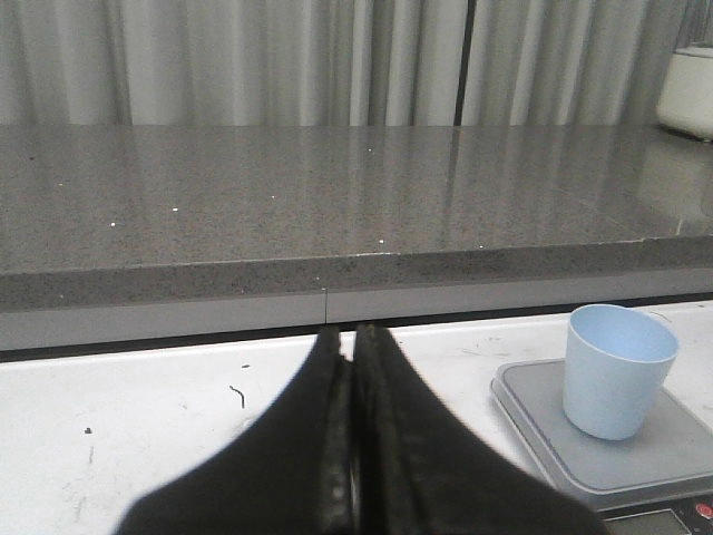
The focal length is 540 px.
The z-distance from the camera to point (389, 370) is 9.6 cm.
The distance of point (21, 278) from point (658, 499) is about 56.0 cm.
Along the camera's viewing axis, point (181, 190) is 73.7 cm out.
